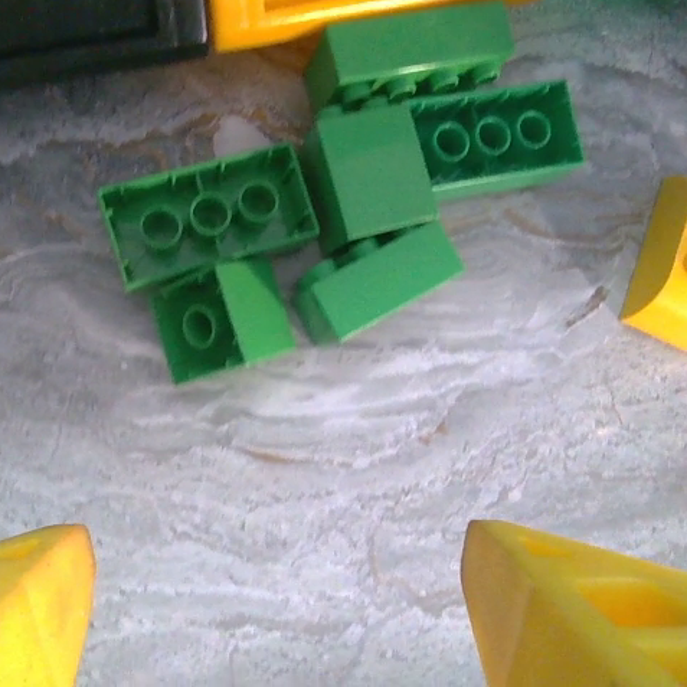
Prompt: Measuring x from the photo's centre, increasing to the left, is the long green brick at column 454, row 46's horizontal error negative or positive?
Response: negative

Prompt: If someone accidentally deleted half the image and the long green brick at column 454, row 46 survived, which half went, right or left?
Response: left

